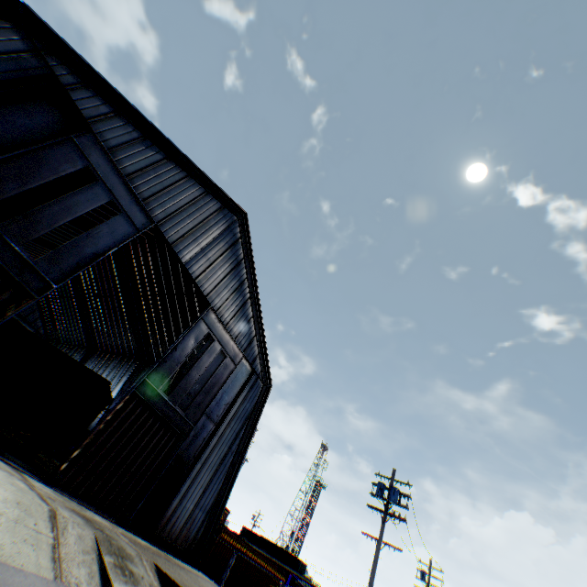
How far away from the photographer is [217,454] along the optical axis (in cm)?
1862

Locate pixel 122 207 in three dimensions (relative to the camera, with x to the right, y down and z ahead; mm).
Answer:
(-8114, -4068, 13922)

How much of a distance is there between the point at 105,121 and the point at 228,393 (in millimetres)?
16289

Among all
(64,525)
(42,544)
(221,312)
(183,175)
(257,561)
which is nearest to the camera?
(42,544)

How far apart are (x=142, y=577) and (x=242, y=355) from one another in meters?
12.1

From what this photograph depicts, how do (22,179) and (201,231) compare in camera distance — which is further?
(201,231)

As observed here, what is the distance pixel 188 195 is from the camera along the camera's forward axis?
17156 millimetres

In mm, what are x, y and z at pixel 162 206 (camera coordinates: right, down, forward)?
(-7045, -4672, 15820)

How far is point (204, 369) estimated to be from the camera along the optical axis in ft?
58.1

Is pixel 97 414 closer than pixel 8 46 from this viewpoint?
No

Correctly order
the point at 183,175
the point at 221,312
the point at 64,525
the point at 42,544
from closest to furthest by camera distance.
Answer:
the point at 42,544 < the point at 64,525 < the point at 183,175 < the point at 221,312

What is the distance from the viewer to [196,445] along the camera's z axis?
1731 cm

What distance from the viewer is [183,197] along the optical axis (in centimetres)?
1691

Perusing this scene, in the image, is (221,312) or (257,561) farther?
(257,561)

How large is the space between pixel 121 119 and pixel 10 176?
571 cm

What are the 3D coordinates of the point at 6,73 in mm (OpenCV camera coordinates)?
(-10544, -8081, 10797)

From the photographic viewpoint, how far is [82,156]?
12.6m

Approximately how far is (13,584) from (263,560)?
83.0 ft

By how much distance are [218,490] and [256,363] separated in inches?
322

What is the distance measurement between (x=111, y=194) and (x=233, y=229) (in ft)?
25.7

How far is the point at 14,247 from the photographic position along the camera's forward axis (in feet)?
35.3

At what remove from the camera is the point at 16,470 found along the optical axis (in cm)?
1022

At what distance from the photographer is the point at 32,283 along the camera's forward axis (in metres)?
11.2
